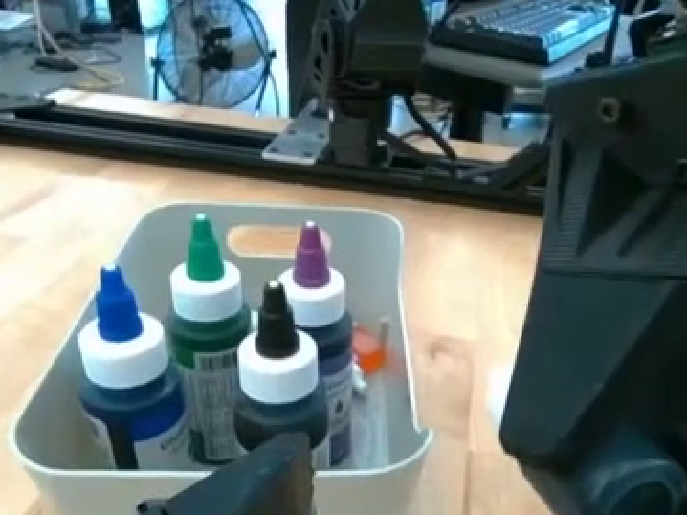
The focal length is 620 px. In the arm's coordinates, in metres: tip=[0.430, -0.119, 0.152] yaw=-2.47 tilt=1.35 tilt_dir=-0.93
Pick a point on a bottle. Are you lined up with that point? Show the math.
Bottle: pixel (211, 316)
Where the gripper would land if lowered straight down: (483, 444)
Gap right in the image ≈ -0.089 m
Gap up in the image ≈ 0.131 m
Image right, in the arm's axes = (cos(yaw), sin(yaw)) = (cos(-2.47), sin(-2.47)) = (-0.783, -0.622)
Image up, in the arm's axes = (-sin(yaw), cos(yaw)) = (0.622, -0.783)
Move = gap right * image right + gap up * image up = -0.089 * (-0.783, -0.622) + 0.131 * (0.622, -0.783) = (0.151, -0.047) m
New position = tip + move = (0.430, -0.119) + (0.151, -0.047) = (0.581, -0.166) m
Length of the move = sqrt(0.151^2 + (-0.047)^2) = 0.158 m
Lined up (within 0.02 m)? 0.158 >= 0.02, so no
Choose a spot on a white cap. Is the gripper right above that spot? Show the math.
White cap: pixel (121, 364)
Where the gripper would land if lowered straight down: (483, 444)
Gap right in the image ≈ -0.105 m
Gap up in the image ≈ 0.086 m
Image right, in the arm's axes = (cos(yaw), sin(yaw)) = (cos(-2.47), sin(-2.47)) = (-0.783, -0.622)
Image up, in the arm's axes = (-sin(yaw), cos(yaw)) = (0.622, -0.783)
Move = gap right * image right + gap up * image up = -0.105 * (-0.783, -0.622) + 0.086 * (0.622, -0.783) = (0.136, -0.002) m
New position = tip + move = (0.430, -0.119) + (0.136, -0.002) = (0.566, -0.121) m
Length of the move = sqrt(0.136^2 + (-0.002)^2) = 0.136 m
Lined up (within 0.02 m)? 0.136 >= 0.02, so no
